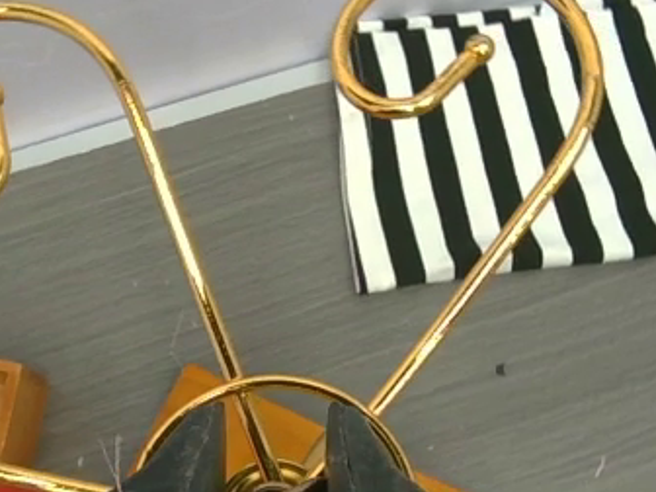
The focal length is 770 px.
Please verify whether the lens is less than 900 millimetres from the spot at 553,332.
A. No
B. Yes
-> B. Yes
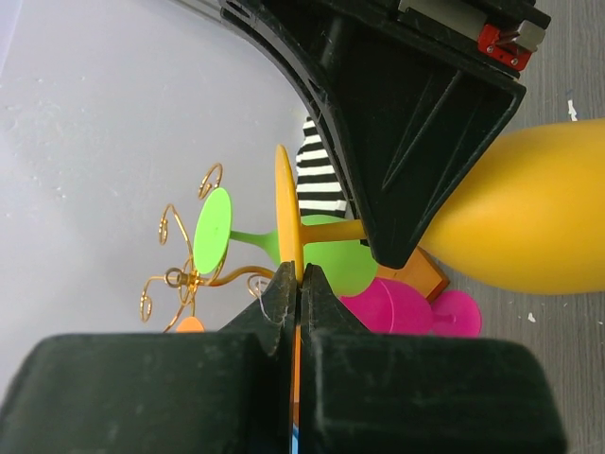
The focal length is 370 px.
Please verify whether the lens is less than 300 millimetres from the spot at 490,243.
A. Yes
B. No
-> A. Yes
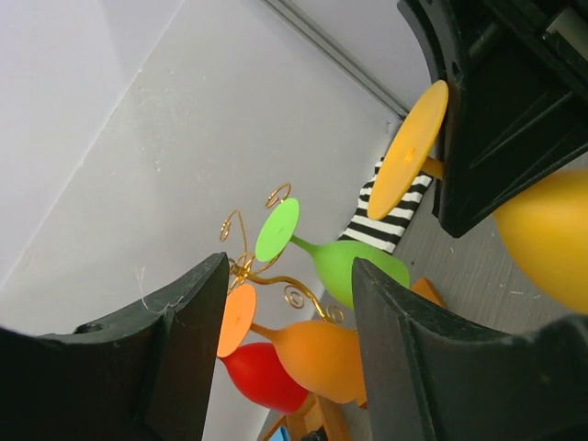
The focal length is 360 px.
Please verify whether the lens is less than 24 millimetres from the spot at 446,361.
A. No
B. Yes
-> A. No
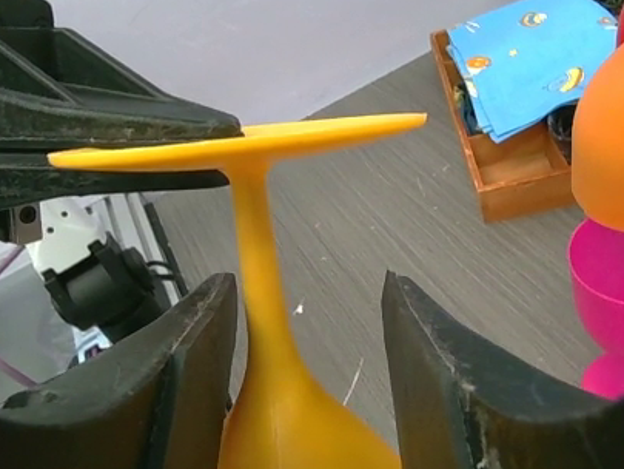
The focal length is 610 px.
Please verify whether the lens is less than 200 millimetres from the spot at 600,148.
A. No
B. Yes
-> A. No
